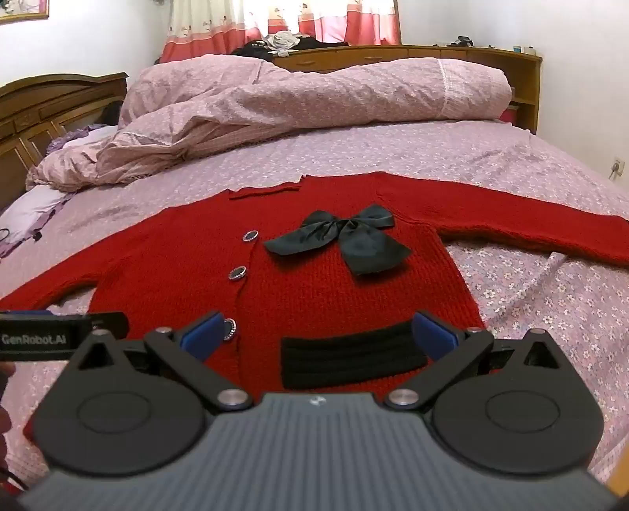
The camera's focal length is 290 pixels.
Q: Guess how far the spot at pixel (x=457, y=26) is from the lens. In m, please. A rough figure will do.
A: 2.01 m.
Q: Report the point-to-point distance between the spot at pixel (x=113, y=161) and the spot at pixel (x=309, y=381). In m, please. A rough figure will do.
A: 0.86 m.
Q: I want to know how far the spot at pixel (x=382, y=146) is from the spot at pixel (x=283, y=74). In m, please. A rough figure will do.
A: 0.95 m.
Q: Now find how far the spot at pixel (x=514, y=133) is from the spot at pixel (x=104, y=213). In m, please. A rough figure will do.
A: 1.09 m.
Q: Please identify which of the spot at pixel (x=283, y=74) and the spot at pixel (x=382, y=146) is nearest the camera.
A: The spot at pixel (x=382, y=146).
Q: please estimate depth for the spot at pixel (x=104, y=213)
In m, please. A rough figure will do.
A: 0.55 m.
